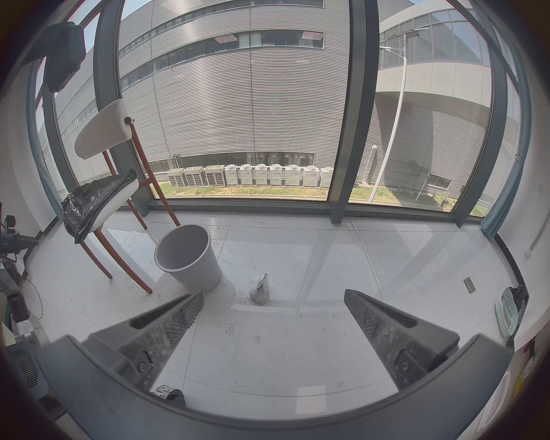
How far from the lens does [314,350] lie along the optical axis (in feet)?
1.381

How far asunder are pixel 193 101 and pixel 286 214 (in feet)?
2.956

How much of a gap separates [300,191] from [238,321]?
0.820 metres

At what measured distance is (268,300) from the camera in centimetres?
57.5

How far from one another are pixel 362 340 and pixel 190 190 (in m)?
1.335

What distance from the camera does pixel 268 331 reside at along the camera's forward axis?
482mm

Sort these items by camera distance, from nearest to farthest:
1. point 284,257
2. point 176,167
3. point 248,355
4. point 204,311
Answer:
point 248,355, point 204,311, point 284,257, point 176,167

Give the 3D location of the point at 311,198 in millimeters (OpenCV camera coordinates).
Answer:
(256, -154, 1013)

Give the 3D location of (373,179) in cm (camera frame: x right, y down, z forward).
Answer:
(67.5, -27.8, 87.4)

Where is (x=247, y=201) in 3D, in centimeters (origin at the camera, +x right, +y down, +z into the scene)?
(-18.6, -13.7, 102.4)

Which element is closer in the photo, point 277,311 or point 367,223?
point 277,311

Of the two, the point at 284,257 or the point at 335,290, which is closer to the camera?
the point at 335,290

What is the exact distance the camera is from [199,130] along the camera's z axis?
0.750 metres

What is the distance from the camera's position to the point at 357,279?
629mm

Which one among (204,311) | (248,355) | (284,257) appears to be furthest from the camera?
(284,257)

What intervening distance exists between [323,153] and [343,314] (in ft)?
2.737

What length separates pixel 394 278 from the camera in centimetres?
60.4

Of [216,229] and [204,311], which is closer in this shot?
[204,311]

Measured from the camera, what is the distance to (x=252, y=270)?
683 mm

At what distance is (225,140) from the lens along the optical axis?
793 millimetres

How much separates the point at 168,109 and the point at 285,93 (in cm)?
69.8

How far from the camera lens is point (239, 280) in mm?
644

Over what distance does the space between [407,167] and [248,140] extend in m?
1.070
